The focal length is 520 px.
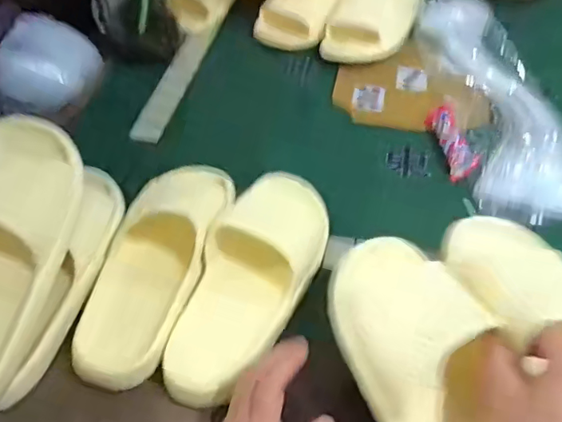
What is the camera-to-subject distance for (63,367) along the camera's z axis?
46.5 cm

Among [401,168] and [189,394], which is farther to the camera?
[401,168]

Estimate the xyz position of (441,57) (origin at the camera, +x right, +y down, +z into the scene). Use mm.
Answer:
(242, -230, 775)

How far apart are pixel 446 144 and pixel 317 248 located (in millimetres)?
230

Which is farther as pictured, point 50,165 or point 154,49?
point 154,49

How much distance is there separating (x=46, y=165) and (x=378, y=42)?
0.503 meters

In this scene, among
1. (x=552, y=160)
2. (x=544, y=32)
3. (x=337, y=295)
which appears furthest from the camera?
(x=544, y=32)

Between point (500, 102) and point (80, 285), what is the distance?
0.576 m

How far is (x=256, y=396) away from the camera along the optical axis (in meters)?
0.381

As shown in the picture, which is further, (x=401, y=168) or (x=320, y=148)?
(x=320, y=148)

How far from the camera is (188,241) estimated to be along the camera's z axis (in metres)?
0.505

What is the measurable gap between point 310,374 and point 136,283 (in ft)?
0.605

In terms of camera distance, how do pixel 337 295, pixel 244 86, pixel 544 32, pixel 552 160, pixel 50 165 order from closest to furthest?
pixel 337 295
pixel 50 165
pixel 552 160
pixel 244 86
pixel 544 32

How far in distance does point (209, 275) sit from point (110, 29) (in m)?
0.481

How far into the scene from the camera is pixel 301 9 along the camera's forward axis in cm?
82.4

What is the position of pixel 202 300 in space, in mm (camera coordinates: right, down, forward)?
(-73, 83, 491)

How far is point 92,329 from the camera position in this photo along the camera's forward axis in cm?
47.2

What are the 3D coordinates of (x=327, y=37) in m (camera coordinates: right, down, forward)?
(0.071, -0.263, 0.793)

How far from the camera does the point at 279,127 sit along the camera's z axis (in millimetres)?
780

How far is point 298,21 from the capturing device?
81.6cm

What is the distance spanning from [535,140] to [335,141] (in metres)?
0.278

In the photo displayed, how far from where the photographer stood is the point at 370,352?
0.398 m

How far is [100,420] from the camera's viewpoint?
43.8 cm
